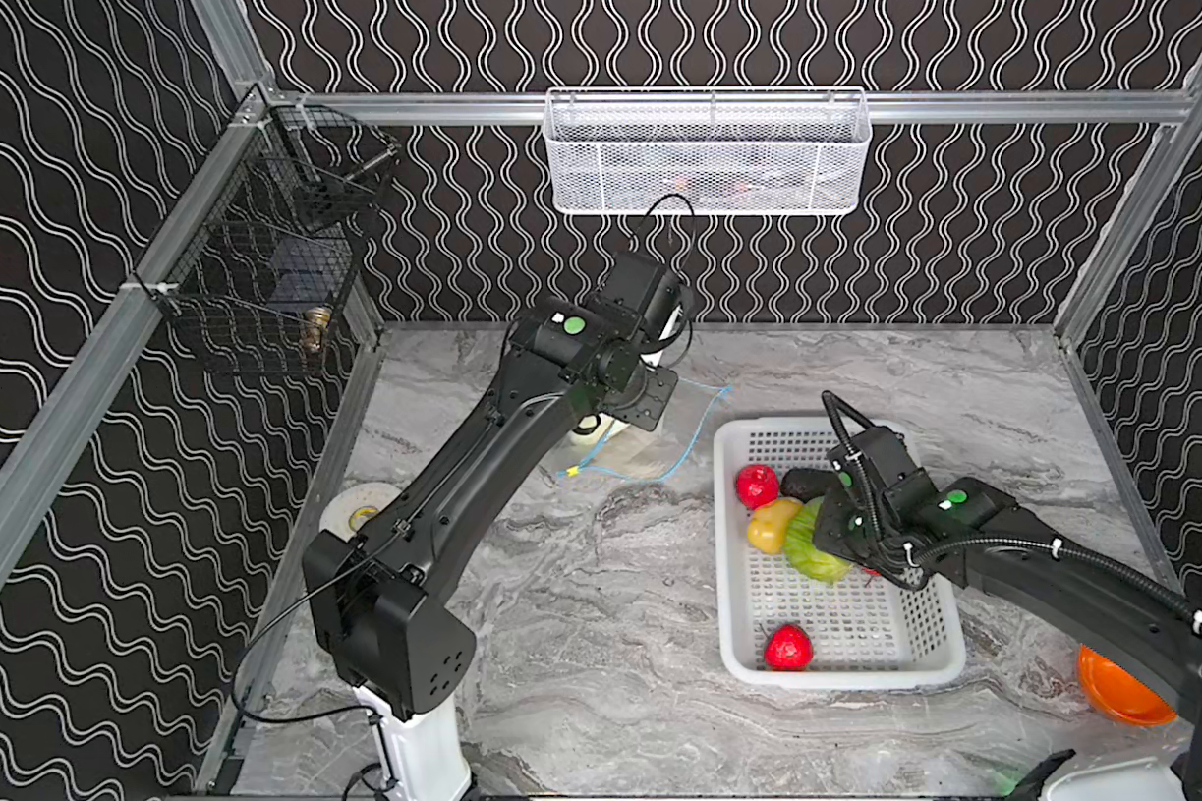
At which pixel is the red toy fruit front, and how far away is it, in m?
(787, 648), 0.833 m
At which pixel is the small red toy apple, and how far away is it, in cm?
(758, 486), 97.1 cm
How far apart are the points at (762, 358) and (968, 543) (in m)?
0.655
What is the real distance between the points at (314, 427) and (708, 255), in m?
0.657
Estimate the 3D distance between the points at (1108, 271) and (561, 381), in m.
0.991
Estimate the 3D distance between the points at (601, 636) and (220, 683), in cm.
46.1
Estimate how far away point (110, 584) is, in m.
0.702
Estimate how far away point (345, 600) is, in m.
0.505
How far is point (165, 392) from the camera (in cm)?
79.0
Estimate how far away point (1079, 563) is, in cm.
52.9
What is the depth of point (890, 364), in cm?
118.4
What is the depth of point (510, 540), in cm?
98.3
